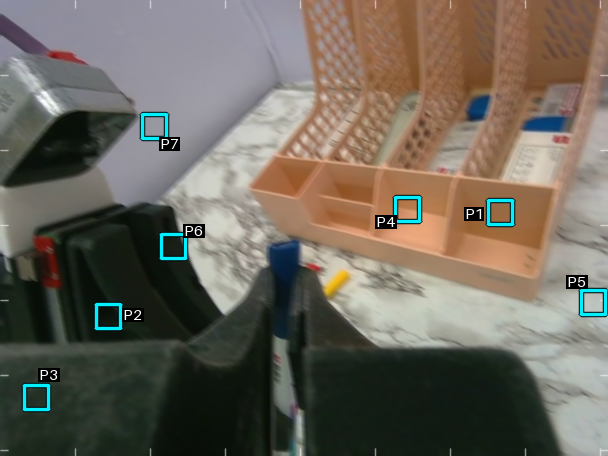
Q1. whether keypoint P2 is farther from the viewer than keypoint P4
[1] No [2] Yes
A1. 1

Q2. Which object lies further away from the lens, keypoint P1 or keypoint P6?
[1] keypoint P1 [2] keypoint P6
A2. 1

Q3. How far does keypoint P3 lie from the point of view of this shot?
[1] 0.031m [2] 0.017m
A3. 1

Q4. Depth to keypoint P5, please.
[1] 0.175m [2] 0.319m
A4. 2

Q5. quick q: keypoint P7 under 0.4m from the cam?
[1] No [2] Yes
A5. 1

